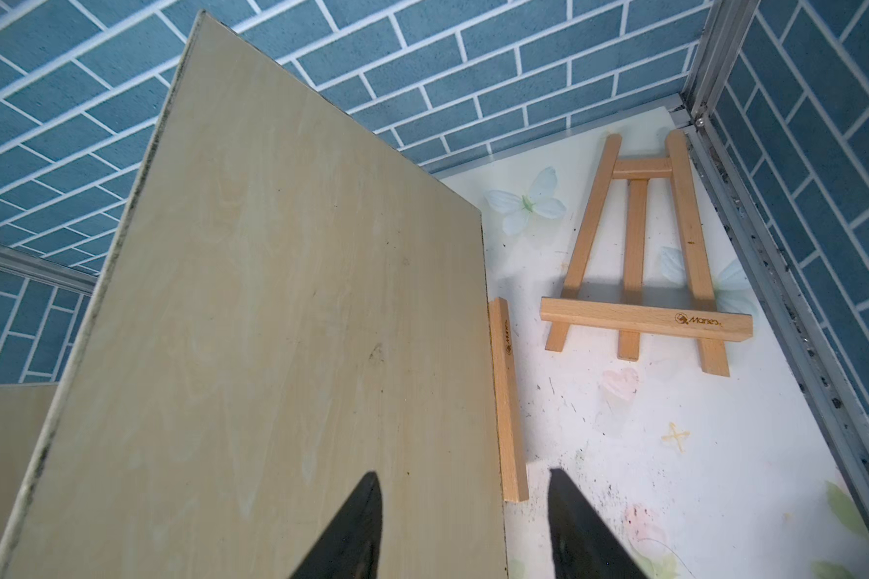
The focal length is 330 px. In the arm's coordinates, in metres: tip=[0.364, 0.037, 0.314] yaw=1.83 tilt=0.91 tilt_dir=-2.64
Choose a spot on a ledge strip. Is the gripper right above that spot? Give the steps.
Ledge strip: at (508, 399)
Going straight down, the gripper lands at: (538, 461)
Offset right in the image ~ -0.021 m
Offset up in the image ~ 0.054 m
Image right, in the arm's axes = (cos(yaw), sin(yaw)) = (cos(1.83), sin(1.83)) = (-0.256, 0.967)
Image up, in the arm's axes = (-sin(yaw), cos(yaw)) = (-0.967, -0.256)
Move = offset right * image right + offset up * image up = -0.021 * (-0.256, 0.967) + 0.054 * (-0.967, -0.256) = (-0.047, -0.034) m
Target = tip + move = (0.364, 0.037) + (-0.047, -0.034) = (0.317, 0.003) m
Distance to move = sqrt((-0.047)**2 + (-0.034)**2) = 0.058 m
Lined up (within 0.02 m)? 0.058 >= 0.02, so no
